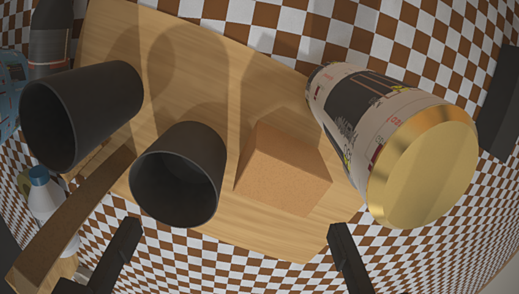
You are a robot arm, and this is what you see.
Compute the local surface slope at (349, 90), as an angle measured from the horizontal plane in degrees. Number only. 90
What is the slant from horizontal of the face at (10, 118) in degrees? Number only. 81
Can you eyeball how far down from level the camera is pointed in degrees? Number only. 64
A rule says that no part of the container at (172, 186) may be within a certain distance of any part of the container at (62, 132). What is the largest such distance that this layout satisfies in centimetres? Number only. 2.9
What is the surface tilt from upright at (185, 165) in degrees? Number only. 90
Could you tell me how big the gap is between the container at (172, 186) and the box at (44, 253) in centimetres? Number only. 2.7
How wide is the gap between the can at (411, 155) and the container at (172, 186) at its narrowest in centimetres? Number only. 7.8
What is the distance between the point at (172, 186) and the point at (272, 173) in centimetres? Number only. 10.7
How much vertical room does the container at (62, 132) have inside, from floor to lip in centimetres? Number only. 9.2
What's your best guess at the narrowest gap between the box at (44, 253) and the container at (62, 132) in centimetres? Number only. 2.2
